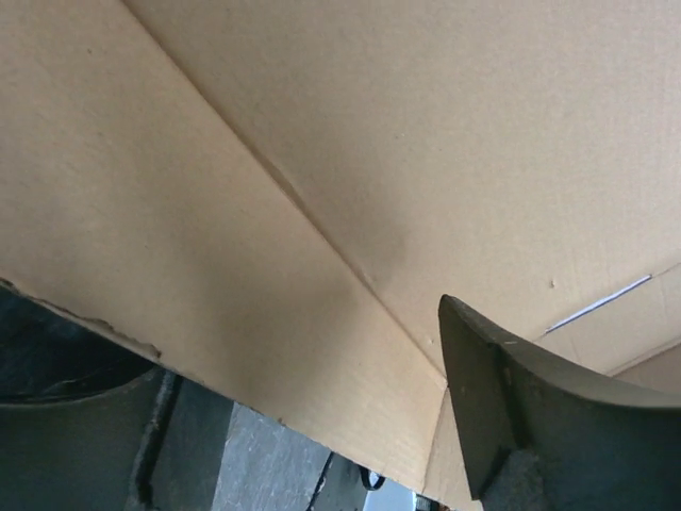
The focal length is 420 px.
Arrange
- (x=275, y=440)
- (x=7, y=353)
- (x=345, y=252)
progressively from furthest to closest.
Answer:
(x=275, y=440)
(x=345, y=252)
(x=7, y=353)

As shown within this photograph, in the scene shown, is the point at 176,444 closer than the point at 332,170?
Yes

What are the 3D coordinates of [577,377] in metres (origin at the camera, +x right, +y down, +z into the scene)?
(0.049, 0.025, 0.087)

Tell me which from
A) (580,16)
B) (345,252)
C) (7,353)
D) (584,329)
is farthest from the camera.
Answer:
(584,329)

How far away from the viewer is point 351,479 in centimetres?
34.2

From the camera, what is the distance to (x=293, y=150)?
123 mm

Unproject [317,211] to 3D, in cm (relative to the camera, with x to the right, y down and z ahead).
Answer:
(-1.0, -1.5, 13.9)

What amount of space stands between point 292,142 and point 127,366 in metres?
0.073

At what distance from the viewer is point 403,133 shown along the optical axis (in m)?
0.128

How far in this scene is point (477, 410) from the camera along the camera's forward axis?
0.102 metres

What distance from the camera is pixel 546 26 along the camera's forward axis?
117mm

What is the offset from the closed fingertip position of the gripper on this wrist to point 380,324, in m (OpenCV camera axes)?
(0.016, 0.010, 0.028)

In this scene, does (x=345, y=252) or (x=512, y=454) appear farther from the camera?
(x=345, y=252)

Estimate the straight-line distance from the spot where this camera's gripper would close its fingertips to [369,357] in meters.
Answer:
0.030

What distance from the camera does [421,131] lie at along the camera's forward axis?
12.9cm

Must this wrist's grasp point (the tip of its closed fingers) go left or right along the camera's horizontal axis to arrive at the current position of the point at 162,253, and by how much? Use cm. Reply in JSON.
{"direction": "left", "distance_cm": 3.8}

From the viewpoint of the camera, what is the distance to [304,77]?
0.111m

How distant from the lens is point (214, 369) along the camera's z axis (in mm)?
99

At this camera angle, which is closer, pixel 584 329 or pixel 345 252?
pixel 345 252

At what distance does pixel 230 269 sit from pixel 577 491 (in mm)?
84

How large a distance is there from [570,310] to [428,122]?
14.1 centimetres

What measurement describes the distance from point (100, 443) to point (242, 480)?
125mm

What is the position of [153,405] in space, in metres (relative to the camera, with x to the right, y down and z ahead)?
(-0.035, 0.027, 0.076)

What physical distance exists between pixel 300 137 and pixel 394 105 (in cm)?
2.9

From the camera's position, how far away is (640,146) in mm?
151

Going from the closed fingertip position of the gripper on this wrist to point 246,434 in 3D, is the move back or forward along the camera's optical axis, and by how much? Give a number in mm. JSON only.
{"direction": "forward", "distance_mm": 24}

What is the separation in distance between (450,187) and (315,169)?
49 mm
